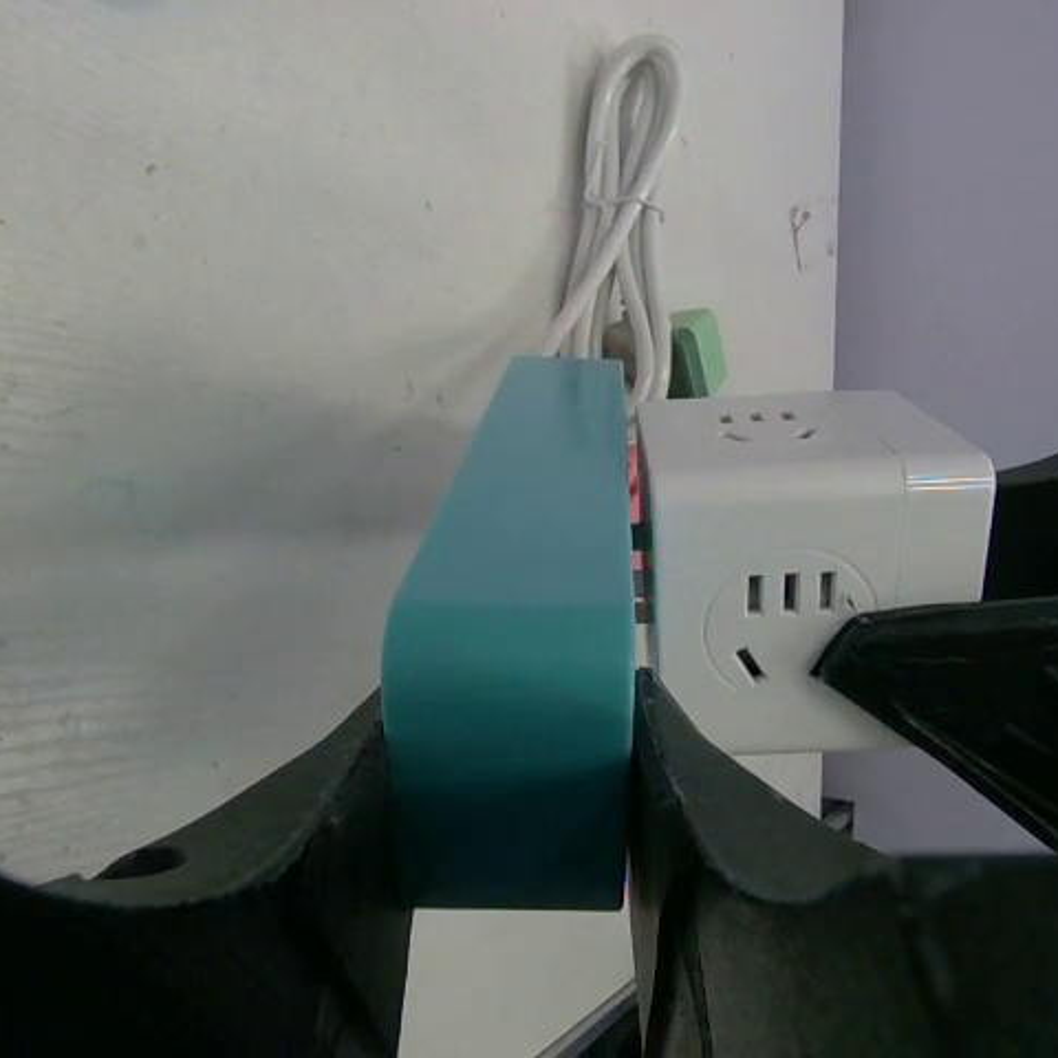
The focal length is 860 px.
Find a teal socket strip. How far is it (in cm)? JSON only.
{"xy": [508, 640], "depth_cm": 10.4}
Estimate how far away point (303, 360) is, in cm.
25.2
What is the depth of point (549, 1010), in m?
0.366
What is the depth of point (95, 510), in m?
0.203
